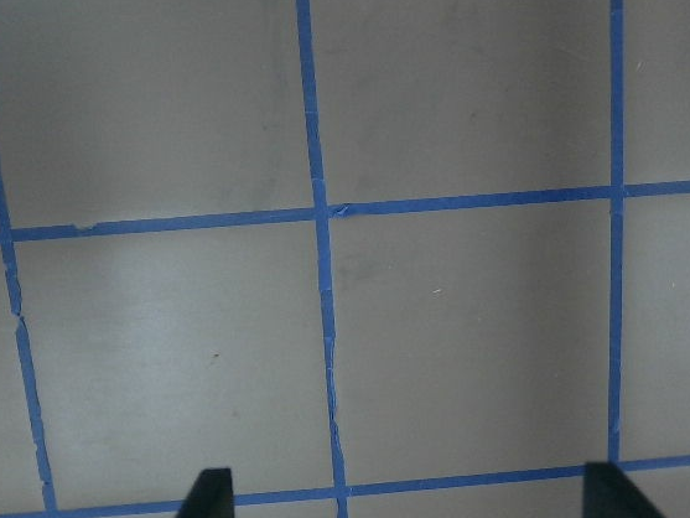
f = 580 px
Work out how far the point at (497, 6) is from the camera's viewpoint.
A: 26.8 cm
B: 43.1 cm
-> B: 43.1 cm
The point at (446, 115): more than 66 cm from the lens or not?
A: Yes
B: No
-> B: No
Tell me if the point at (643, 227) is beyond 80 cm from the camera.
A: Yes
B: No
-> B: No
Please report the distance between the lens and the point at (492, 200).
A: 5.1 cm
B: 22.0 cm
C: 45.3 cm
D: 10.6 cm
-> C: 45.3 cm
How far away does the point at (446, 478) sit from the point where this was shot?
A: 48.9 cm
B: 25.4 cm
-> A: 48.9 cm
